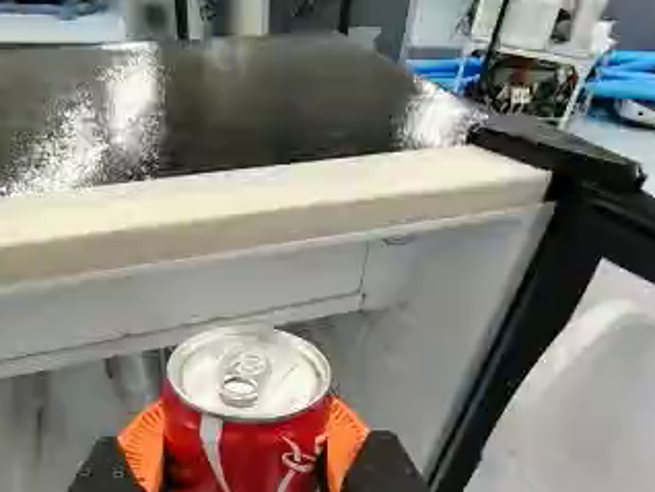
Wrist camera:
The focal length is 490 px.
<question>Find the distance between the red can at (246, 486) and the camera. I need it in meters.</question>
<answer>0.141</answer>
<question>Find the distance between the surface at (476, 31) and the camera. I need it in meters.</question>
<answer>2.748</answer>
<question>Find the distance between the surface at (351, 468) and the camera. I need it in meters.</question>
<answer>0.141</answer>
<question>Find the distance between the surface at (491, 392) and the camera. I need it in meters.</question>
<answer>0.383</answer>
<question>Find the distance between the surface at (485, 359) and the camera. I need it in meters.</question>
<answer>0.385</answer>
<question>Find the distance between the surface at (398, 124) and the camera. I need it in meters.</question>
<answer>0.374</answer>
